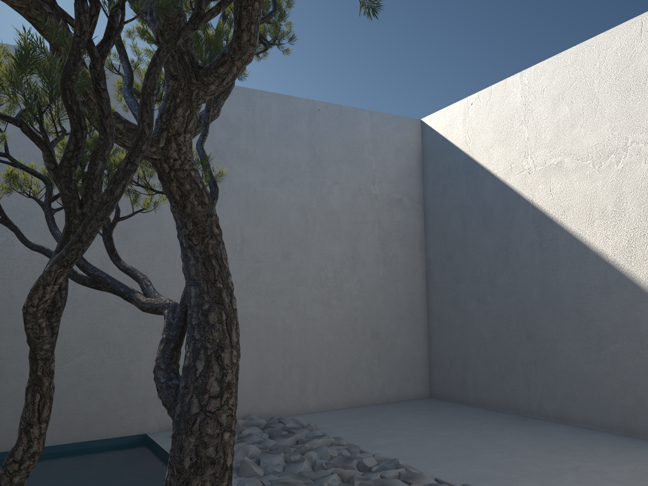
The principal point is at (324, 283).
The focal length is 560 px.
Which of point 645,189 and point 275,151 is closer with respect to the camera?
point 645,189

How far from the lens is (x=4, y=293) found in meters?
3.75

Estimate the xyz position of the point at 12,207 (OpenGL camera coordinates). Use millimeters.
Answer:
(-2111, 517, -3792)

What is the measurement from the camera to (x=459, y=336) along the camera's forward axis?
5106mm

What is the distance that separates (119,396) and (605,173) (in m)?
3.78

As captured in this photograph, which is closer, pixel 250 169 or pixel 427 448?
pixel 427 448

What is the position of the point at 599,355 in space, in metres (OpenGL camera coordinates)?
(1.92, -0.50, -3.90)

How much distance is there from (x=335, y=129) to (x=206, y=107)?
3464 mm

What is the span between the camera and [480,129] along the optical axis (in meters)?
4.88

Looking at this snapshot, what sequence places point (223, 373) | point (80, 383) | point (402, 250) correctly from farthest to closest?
point (402, 250) → point (80, 383) → point (223, 373)

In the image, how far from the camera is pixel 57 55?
1.19 meters

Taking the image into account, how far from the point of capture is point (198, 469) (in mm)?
1282

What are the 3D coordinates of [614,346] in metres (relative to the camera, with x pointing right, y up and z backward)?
(1.97, -0.43, -3.81)

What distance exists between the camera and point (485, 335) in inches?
190

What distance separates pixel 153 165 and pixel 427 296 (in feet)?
14.2

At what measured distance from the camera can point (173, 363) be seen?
1450 millimetres

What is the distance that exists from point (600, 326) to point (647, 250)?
61 centimetres

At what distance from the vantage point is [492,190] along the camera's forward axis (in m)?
4.77

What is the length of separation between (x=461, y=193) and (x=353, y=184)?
0.99m

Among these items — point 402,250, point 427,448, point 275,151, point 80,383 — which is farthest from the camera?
point 402,250

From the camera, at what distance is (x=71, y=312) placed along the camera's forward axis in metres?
3.94

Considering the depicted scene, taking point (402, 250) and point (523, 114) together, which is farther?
point (402, 250)

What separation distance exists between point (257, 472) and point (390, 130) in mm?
3579
